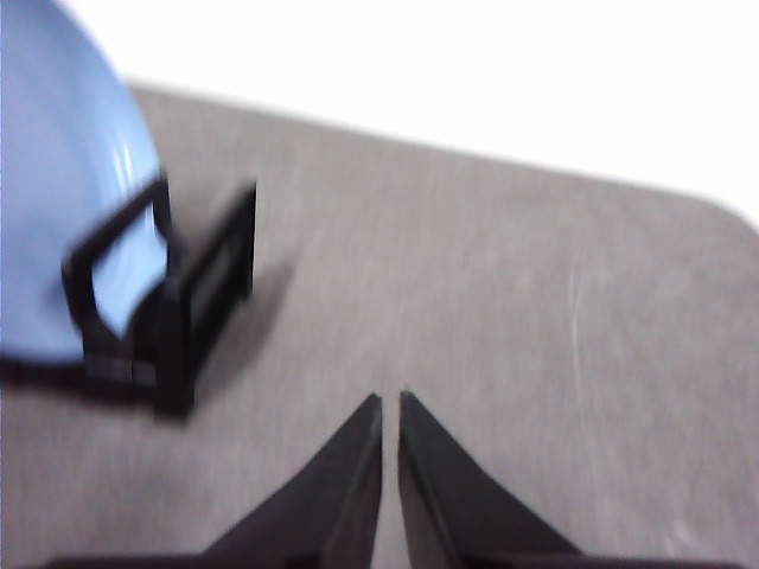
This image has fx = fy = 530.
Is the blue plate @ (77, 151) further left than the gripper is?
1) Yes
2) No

1)

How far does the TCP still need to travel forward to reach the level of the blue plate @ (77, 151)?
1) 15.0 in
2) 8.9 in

2)

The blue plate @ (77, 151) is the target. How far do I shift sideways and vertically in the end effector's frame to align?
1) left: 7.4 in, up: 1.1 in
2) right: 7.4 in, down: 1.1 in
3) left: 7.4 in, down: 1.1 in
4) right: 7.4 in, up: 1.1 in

1)

